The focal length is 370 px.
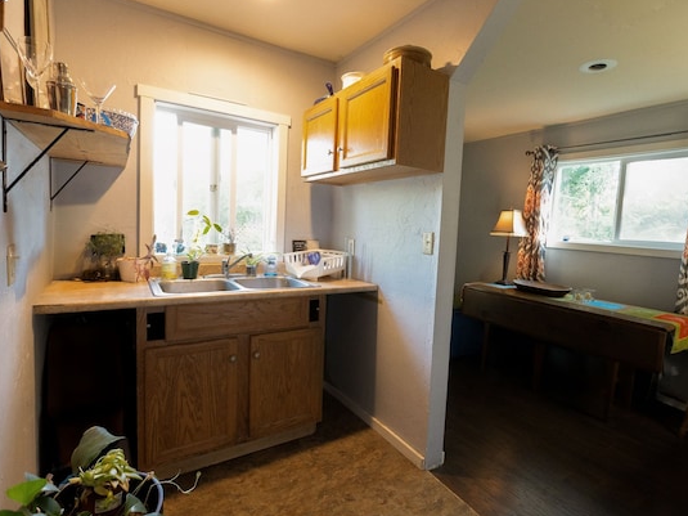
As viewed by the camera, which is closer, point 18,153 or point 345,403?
point 18,153

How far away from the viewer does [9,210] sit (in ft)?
3.78

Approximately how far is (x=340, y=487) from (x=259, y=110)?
7.38 feet

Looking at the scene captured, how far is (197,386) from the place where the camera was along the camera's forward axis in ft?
6.01

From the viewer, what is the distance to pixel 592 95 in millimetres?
2715

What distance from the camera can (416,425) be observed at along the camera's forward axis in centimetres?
199

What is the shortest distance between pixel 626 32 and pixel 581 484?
233 cm

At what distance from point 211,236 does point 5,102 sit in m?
1.58

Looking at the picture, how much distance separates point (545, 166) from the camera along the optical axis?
341 cm

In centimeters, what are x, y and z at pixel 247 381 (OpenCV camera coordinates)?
(-49, 64, 195)

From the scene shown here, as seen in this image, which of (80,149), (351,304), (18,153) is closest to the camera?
(18,153)

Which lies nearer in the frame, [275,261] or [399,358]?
[399,358]

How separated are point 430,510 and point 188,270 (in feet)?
5.70

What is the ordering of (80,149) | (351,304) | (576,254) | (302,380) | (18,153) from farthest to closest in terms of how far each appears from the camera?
(576,254) → (351,304) → (302,380) → (80,149) → (18,153)

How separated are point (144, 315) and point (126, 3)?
1.71 metres

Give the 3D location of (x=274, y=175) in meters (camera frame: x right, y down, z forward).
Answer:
(-0.47, -0.57, 2.62)

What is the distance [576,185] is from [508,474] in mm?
2703

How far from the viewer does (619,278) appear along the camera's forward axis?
3.01 m

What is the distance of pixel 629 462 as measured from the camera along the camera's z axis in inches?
79.1

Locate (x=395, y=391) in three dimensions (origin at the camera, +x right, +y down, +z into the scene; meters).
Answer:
(0.30, 0.77, 2.14)

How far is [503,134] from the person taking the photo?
388cm

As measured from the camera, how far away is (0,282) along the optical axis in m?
1.05

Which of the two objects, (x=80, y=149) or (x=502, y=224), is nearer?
(x=80, y=149)
